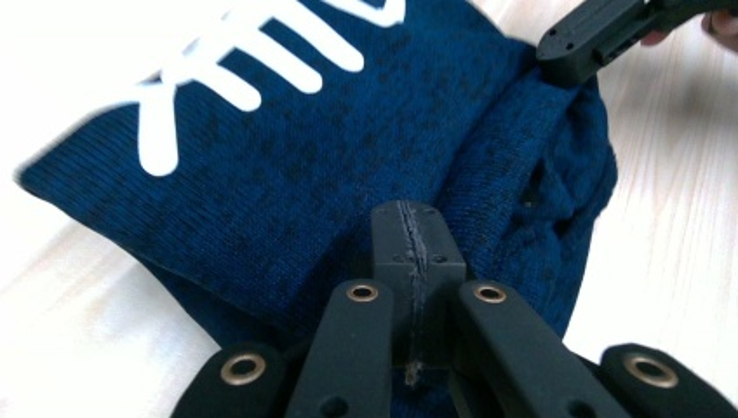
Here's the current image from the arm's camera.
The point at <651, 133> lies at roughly 0.22 metres from the camera.
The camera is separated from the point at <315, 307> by 0.10 metres.
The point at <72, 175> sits 0.10 metres from the camera.
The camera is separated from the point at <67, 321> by 0.14 metres.
